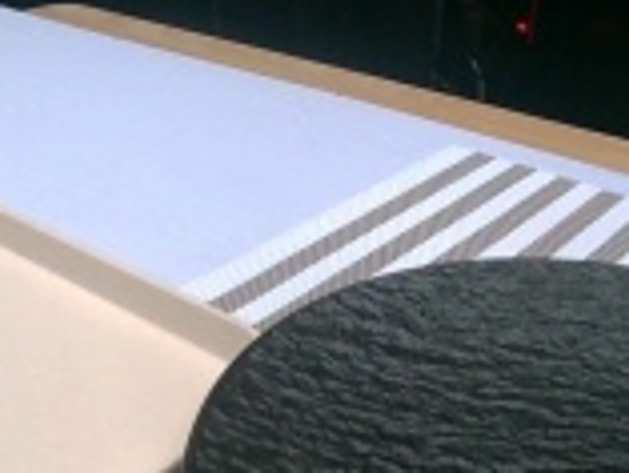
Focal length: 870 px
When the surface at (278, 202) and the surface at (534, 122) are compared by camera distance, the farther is the surface at (534, 122).
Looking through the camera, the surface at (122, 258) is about 0.35 meters away.
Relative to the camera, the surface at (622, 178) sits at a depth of 0.43 meters.
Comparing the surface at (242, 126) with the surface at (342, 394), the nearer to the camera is the surface at (342, 394).
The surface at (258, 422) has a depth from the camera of 0.23 meters.
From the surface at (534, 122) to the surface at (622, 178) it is 0.11 meters.
